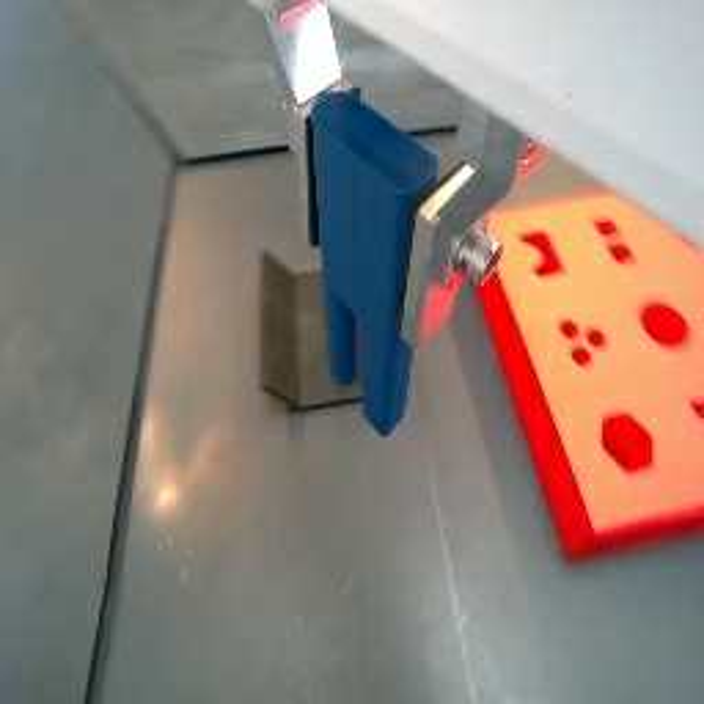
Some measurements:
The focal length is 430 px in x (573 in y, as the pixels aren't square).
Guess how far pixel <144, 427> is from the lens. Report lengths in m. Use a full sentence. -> The z-distance from the camera to pixel <144, 427> is 0.375 m.
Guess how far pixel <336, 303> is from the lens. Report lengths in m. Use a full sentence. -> The z-distance from the camera to pixel <336, 303> is 0.163 m.
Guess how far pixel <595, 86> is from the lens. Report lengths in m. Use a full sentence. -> The z-distance from the camera to pixel <595, 86> is 0.062 m.
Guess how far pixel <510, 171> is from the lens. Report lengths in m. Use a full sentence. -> The z-distance from the camera to pixel <510, 171> is 0.095 m.
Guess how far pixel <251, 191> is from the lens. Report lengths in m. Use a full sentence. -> The z-distance from the camera to pixel <251, 191> is 0.515 m.
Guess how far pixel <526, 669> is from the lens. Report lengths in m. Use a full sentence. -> The z-distance from the camera to pixel <526, 669> is 0.279 m.
